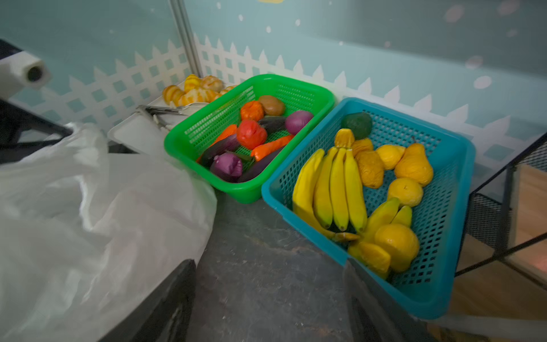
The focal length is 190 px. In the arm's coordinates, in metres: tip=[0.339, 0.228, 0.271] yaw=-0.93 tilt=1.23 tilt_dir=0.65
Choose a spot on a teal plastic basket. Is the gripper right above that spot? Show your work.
Teal plastic basket: pixel (463, 177)
Spot straight below the gripper: (270, 329)
Gap right in the picture ≈ 0.323 m
Gap up in the picture ≈ 0.172 m
Picture right, in the arm's axes = (cos(yaw), sin(yaw)) = (cos(-0.93), sin(-0.93)) = (0.598, -0.802)
Picture up, in the arm's axes = (-sin(yaw), cos(yaw)) = (0.802, 0.598)
Move = gap right × picture right + gap up × picture up = 0.323 × (0.598, -0.802) + 0.172 × (0.802, 0.598) = (0.331, -0.156) m
New position = tip + move = (0.339, 0.228) + (0.331, -0.156) = (0.670, 0.072) m
Distance to move = √(0.331² + (-0.156)²) = 0.366 m
Lined up (within 0.02 m)? 0.366 ≥ 0.02, so no
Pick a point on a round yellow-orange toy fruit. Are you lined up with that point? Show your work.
Round yellow-orange toy fruit: pixel (405, 191)
Spot straight below the gripper: (270, 329)
Gap right in the picture ≈ 0.259 m
Gap up in the picture ≈ 0.186 m
Picture right, in the arm's axes = (cos(yaw), sin(yaw)) = (cos(-0.93), sin(-0.93)) = (0.598, -0.802)
Picture up, in the arm's axes = (-sin(yaw), cos(yaw)) = (0.802, 0.598)
Move = gap right × picture right + gap up × picture up = 0.259 × (0.598, -0.802) + 0.186 × (0.802, 0.598) = (0.304, -0.096) m
New position = tip + move = (0.339, 0.228) + (0.304, -0.096) = (0.643, 0.132) m
Distance to move = √(0.304² + (-0.096)²) = 0.319 m
Lined up (within 0.02 m)? 0.319 ≥ 0.02, so no
